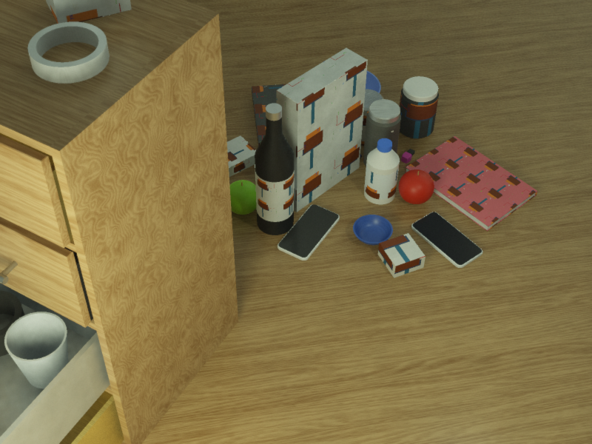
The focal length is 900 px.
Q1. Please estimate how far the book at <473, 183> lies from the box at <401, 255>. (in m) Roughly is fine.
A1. 0.3 metres

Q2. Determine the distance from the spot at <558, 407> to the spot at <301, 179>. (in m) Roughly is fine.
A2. 0.7 metres

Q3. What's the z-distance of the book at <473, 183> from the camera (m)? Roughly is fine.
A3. 1.9 metres

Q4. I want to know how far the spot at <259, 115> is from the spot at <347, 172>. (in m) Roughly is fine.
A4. 0.3 metres

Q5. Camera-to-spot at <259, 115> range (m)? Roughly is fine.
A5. 2.1 metres

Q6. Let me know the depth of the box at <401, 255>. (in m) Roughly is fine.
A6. 1.7 metres

